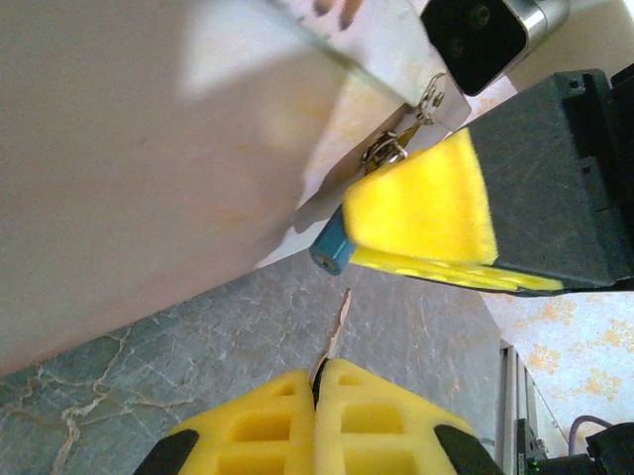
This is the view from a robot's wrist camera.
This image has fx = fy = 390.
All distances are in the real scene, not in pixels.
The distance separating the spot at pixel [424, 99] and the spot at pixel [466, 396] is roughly 372 millimetres.
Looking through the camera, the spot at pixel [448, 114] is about 133 millimetres away.
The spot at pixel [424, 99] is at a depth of 110 millimetres.
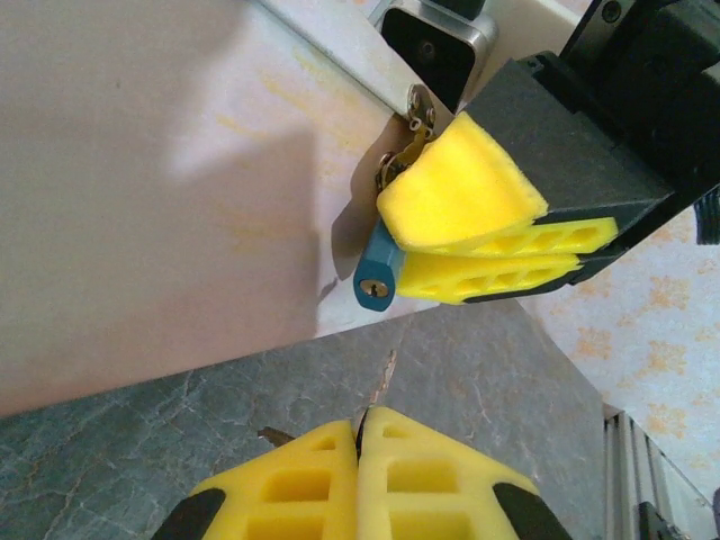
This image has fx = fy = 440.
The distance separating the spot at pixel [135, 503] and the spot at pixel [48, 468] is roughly 33 millimetres.
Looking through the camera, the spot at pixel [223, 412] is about 218 millimetres away.
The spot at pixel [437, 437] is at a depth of 80 millimetres.
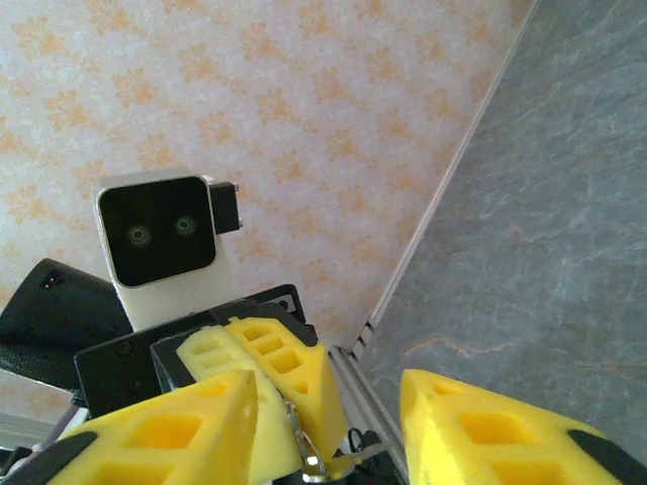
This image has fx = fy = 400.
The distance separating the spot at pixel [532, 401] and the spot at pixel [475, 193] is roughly 283 millimetres.
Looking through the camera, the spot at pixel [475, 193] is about 540 millimetres away.
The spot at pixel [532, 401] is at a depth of 349 millimetres.
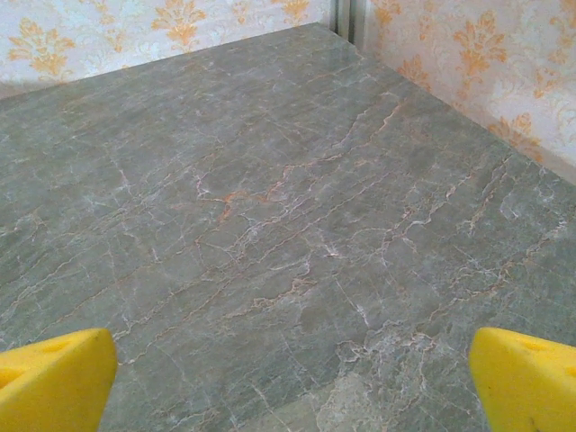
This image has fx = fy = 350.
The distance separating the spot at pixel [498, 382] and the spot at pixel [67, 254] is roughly 231 millimetres.
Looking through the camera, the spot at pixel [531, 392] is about 71 millimetres away.
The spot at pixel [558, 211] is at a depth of 216 millimetres.
